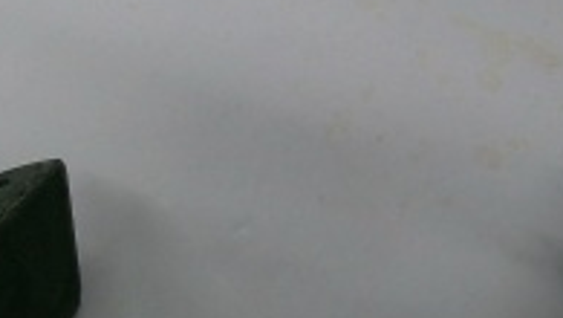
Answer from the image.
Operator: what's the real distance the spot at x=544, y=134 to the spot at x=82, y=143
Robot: 83 millimetres
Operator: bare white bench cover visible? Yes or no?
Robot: yes
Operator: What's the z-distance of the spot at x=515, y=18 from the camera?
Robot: 126 millimetres
